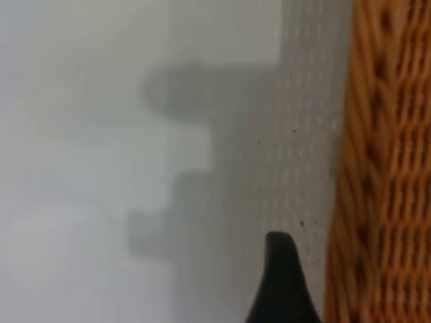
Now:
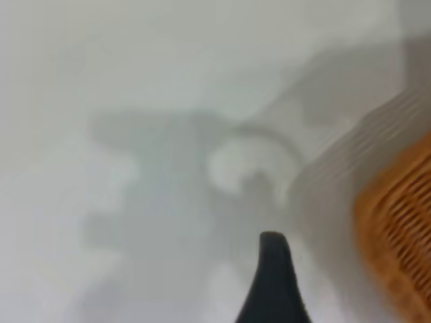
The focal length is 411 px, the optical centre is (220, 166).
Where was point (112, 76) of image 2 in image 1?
out of view
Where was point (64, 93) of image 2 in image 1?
out of view
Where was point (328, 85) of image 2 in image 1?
out of view
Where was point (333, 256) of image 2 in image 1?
out of view
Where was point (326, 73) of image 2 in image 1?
out of view
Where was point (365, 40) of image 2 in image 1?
out of view
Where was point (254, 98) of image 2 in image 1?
out of view
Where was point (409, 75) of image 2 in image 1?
out of view
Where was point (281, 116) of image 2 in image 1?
out of view
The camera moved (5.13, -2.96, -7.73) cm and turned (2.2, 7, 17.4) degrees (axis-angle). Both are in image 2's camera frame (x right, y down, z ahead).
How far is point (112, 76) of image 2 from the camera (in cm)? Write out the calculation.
In image 1: out of view, so can't triangulate
Estimated depth ≈ 30.2 cm
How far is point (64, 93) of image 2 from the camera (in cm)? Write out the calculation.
In image 1: out of view, so can't triangulate
Estimated depth ≈ 29.9 cm
